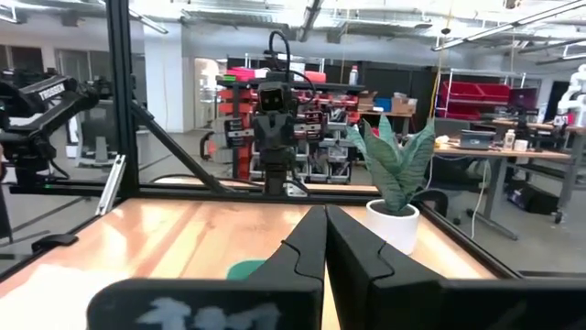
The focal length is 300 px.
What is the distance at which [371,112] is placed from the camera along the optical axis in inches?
168.22

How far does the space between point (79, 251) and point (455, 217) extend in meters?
3.151

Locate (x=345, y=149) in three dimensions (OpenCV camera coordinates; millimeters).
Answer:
(407, -130, 2353)

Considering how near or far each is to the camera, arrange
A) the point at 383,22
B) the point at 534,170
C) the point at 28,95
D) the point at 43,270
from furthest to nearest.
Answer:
the point at 383,22 > the point at 534,170 > the point at 28,95 > the point at 43,270

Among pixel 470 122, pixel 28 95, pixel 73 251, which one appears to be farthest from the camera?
pixel 470 122

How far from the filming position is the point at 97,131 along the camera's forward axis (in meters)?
2.933

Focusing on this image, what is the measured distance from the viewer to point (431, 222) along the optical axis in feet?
2.207

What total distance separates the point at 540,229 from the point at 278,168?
124.17 inches

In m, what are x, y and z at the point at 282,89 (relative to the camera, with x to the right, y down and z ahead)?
(-0.021, -0.140, 0.540)

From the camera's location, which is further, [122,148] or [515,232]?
[515,232]

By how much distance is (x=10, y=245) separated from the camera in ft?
6.588

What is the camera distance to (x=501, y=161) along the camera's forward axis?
274.2 cm

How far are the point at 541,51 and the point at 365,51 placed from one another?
278.8cm

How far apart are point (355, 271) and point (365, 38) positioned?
5.342m

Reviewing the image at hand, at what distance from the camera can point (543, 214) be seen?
123.48 inches

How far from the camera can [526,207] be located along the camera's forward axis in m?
3.195

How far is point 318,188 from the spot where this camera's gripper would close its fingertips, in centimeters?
73.3

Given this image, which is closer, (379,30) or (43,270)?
(43,270)

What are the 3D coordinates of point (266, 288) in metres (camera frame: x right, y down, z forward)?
(-0.003, 0.014, 0.035)

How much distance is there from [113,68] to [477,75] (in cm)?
543.2

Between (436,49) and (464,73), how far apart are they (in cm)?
59.7

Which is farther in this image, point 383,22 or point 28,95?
point 383,22

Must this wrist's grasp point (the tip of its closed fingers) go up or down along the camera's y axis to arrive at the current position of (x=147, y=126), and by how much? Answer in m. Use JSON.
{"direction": "up", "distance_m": 0.114}

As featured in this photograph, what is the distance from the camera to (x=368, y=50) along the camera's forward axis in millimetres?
4860

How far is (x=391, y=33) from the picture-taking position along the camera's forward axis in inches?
188.40

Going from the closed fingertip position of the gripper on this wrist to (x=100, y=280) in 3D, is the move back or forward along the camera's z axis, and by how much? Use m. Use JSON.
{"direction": "forward", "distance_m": 0.287}

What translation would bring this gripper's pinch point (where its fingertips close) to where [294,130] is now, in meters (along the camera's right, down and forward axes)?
(-0.010, -0.085, 0.444)
